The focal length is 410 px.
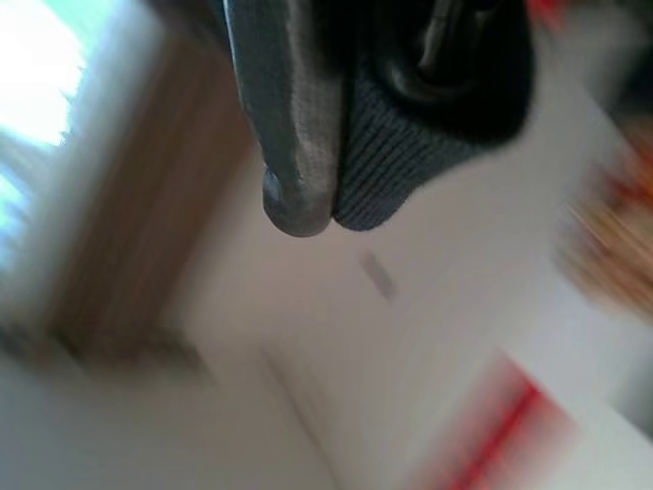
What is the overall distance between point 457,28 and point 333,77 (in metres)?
0.026

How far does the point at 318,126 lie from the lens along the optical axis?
93 mm

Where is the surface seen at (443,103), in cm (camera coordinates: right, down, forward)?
(2.0, -2.6, 7.2)

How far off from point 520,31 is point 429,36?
0.048 feet

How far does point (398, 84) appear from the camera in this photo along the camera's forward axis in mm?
74

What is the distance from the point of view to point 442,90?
7.1cm

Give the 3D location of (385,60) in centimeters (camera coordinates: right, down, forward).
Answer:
(1.0, -3.5, 7.5)

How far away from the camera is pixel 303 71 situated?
83mm

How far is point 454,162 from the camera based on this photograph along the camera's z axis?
87mm

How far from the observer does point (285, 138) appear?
0.095m

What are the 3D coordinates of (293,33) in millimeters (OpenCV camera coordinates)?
(-7, -43, 80)

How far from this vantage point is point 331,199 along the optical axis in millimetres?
83

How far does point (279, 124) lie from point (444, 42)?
0.042 m

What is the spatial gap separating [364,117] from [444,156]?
19 millimetres

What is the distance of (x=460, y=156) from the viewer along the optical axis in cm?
8.5

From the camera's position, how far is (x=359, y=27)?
0.078 meters

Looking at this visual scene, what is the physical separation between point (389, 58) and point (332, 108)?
0.019 m
